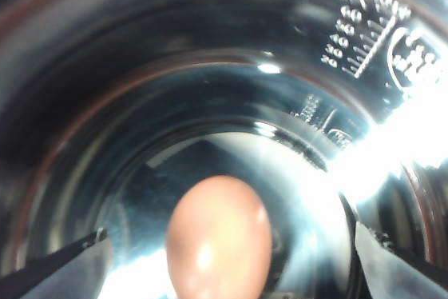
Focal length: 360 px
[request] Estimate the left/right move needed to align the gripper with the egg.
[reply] Left by 7 millimetres.
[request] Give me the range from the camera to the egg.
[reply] 125 millimetres.
